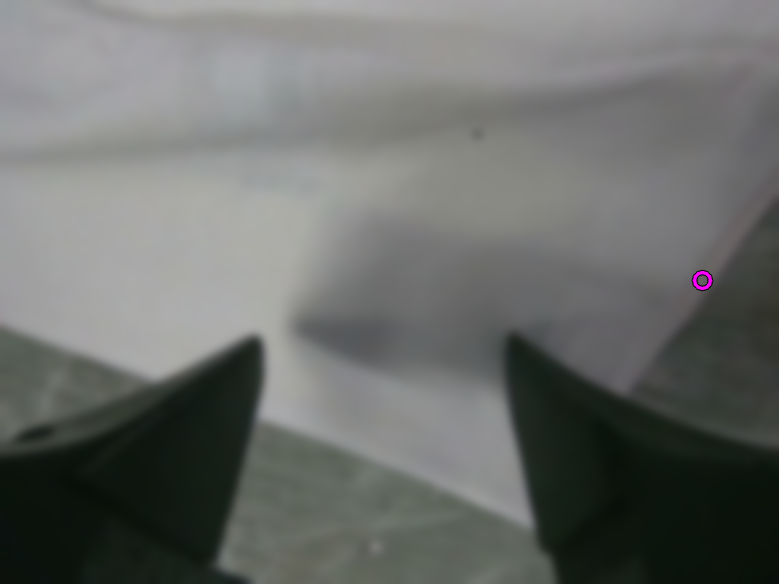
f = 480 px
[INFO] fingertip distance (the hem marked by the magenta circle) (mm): 92
